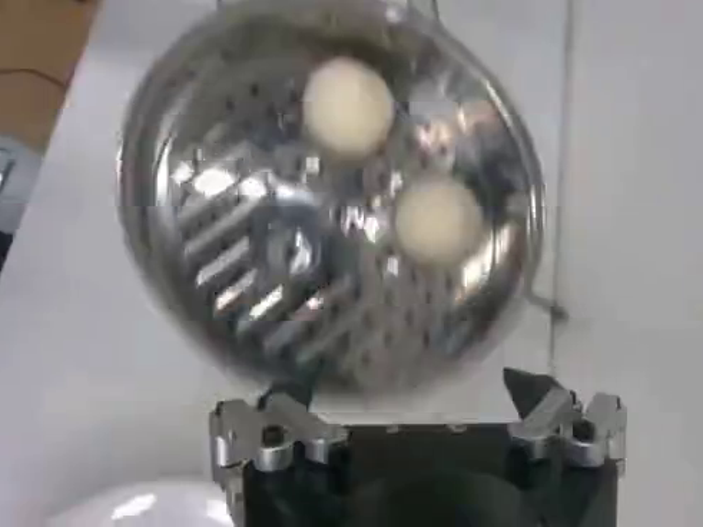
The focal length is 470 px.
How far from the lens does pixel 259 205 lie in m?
0.378

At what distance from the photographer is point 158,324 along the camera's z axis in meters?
0.487

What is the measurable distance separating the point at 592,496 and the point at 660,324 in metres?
0.583

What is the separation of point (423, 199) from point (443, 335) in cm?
11.3

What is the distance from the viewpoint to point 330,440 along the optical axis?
12.9 cm

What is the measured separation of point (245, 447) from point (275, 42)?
1.100ft

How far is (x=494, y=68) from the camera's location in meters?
0.637

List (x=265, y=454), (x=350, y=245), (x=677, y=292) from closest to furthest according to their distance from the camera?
(x=265, y=454)
(x=350, y=245)
(x=677, y=292)

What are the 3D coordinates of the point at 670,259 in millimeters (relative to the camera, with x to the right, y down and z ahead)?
(439, -5, 603)

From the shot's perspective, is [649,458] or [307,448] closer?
[307,448]

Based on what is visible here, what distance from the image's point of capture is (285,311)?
364 mm

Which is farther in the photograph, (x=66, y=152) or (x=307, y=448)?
(x=66, y=152)

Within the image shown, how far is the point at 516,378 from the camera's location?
0.570 ft

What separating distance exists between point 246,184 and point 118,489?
0.951 feet

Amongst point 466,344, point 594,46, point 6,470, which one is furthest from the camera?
point 594,46

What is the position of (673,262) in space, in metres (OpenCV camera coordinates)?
(0.443, -0.001, 0.603)

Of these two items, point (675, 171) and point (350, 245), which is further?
point (675, 171)

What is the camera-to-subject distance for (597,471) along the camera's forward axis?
118 mm

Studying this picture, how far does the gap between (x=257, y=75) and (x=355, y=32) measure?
90 mm

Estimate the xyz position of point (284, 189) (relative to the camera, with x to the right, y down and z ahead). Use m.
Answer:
(-0.054, -0.060, 0.385)

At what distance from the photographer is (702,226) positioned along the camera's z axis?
62.4cm

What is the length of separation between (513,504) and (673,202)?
2.255 ft

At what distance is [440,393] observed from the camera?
518mm
